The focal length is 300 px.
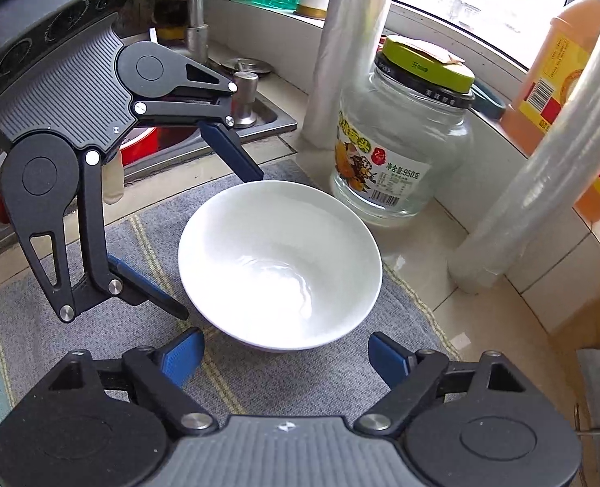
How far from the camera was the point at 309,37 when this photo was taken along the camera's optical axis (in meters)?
0.350

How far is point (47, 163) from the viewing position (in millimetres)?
95

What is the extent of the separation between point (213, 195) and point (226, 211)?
0.262 ft

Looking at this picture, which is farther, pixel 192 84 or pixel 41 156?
pixel 192 84

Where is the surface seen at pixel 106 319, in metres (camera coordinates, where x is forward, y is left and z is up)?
(0.166, 0.127, -0.049)

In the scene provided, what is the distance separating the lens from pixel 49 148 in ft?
0.312

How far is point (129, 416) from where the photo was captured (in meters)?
0.048

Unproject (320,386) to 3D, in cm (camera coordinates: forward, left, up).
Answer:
(16.7, -1.3, -8.5)

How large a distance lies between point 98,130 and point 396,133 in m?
0.183

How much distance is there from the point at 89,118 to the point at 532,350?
1.222 feet

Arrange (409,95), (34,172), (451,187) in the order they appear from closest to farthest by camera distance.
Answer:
(34,172) → (409,95) → (451,187)

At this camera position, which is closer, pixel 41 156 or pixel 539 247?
pixel 41 156

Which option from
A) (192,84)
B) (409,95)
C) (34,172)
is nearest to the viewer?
(34,172)

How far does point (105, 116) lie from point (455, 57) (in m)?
0.232

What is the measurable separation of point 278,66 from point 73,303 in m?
0.445

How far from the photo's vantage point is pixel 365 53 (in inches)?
9.27

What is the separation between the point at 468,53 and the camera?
288 mm

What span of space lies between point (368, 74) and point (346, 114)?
41mm

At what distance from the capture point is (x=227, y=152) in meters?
0.182

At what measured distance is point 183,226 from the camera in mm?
220

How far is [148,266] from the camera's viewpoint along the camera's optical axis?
194 mm

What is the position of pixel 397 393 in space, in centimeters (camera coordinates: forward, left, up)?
(6.5, -2.4, -3.6)

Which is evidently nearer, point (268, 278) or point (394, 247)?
point (268, 278)
